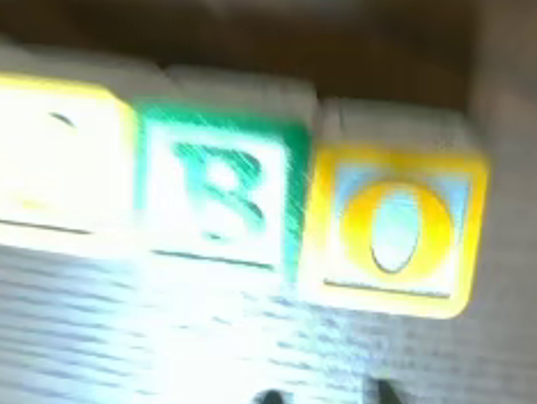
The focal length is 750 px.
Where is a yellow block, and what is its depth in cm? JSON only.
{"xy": [37, 131], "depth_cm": 12.8}
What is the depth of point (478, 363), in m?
0.17
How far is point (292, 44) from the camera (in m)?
0.15
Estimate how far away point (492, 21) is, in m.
0.15
